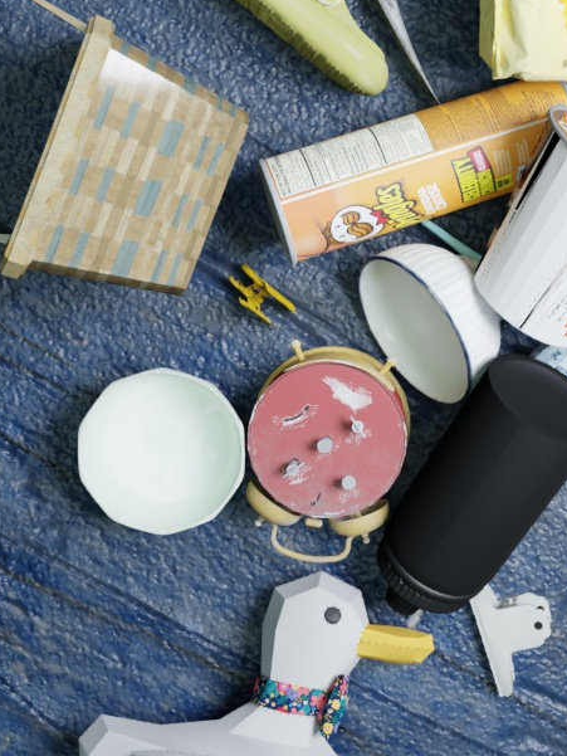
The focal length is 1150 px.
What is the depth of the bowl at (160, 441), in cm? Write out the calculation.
Edges: (76, 451), (246, 451)
Actual span ~ 12.2 cm
Apparent span = 246 - 76 = 170 px
Distance from the camera = focal length * actual span / apparent span = 1150 * 12.2 / 170 = 82.5 cm
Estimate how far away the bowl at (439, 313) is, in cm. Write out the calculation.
Edges: (382, 251), (464, 396)
Actual span ~ 11.7 cm
Apparent span = sqrt((464 - 382)**2 + (396 - 251)**2) = 167 px
Distance from the camera = focal length * actual span / apparent span = 1150 * 11.7 / 167 = 80.6 cm
